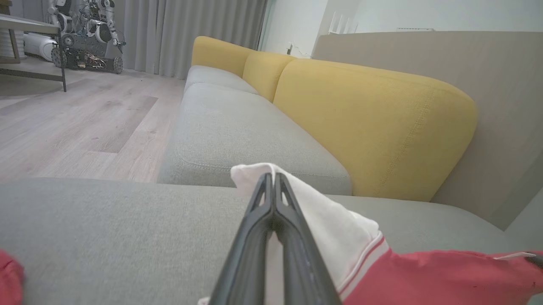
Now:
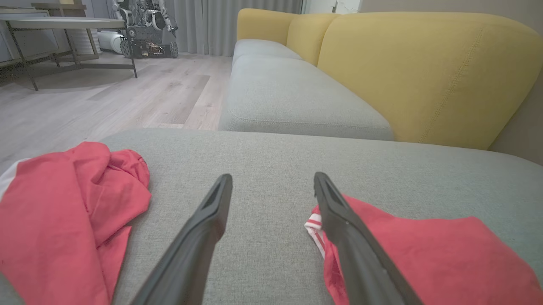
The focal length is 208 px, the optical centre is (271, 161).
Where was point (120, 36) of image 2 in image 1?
[53, 42]
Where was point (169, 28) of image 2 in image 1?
[116, 42]
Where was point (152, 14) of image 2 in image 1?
[97, 25]
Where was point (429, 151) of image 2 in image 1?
[397, 213]
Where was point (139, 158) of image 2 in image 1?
[6, 265]
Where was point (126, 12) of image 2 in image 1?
[65, 17]
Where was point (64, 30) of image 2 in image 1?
out of view
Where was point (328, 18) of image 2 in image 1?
[284, 59]
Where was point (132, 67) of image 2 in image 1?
[61, 79]
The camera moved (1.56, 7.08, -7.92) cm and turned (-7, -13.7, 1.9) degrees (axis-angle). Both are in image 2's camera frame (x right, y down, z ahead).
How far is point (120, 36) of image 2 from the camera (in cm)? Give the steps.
Same point in image 1: (53, 42)
Lens distortion: too large to triangulate
Depth by eye ≈ 250.2 cm
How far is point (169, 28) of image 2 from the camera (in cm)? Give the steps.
Same point in image 1: (116, 42)
Lens distortion: too large to triangulate
Depth by eye ≈ 267.7 cm
